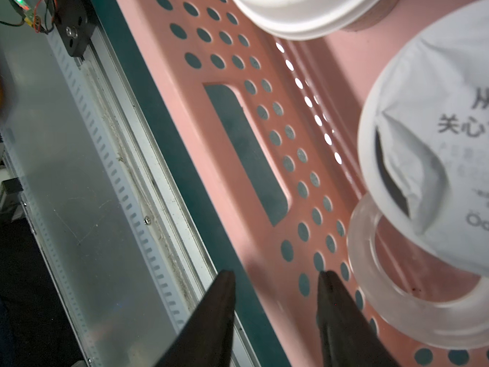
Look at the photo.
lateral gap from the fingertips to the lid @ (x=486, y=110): Right: 53 mm
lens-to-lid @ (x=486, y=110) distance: 60 mm
